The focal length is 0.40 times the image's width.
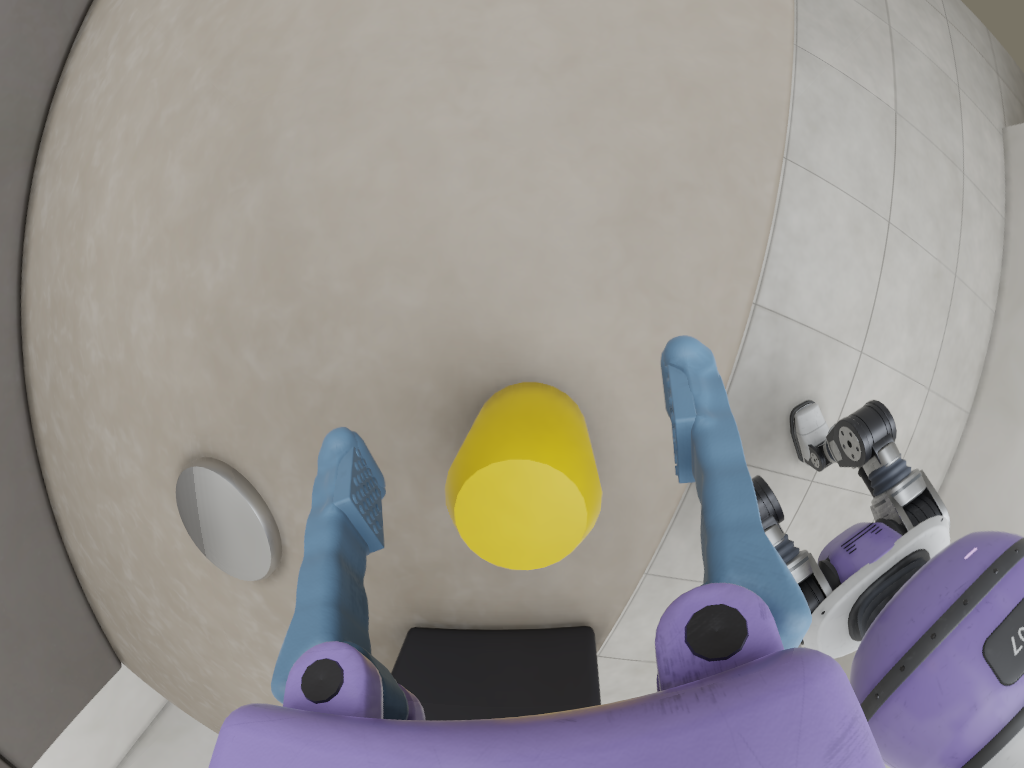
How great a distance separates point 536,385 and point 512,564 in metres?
0.133

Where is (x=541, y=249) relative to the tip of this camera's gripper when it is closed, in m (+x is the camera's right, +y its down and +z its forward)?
(0.022, -0.109, 0.152)

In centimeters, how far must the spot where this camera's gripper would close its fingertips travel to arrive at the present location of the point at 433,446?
21.1

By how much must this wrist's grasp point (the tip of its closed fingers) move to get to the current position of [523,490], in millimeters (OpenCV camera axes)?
(6, 42, 67)

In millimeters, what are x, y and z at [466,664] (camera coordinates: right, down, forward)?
(-43, 266, 326)

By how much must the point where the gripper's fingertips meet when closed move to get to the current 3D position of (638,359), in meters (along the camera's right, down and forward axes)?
(0.096, -0.030, 0.165)

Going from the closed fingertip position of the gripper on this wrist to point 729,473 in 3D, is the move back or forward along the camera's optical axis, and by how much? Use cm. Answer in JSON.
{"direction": "back", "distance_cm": 6.1}

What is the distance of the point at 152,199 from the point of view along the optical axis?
29.9 centimetres

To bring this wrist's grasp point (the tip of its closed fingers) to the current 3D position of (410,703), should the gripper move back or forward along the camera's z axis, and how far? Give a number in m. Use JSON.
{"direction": "back", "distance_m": 0.073}

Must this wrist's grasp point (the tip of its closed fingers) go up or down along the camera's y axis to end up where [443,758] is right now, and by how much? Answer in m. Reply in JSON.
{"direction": "down", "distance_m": 0.029}

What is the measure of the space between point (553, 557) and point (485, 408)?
117mm

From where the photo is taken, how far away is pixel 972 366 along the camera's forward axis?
2.964ft

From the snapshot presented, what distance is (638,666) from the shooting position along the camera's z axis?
132.2cm

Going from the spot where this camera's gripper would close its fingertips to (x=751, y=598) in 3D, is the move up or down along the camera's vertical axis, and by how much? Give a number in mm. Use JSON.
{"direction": "down", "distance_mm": 20}

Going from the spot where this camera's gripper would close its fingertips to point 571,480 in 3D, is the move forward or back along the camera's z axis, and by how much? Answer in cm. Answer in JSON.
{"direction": "forward", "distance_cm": 6.3}

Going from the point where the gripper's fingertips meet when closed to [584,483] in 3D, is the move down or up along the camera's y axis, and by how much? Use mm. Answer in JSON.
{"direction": "down", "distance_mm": 40}

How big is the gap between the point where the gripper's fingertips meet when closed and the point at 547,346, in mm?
175

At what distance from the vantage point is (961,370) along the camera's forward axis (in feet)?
3.006

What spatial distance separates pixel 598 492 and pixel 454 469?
8.0 centimetres

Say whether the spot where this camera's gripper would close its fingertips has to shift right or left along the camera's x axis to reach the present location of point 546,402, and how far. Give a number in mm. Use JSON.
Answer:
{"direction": "right", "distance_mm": 22}
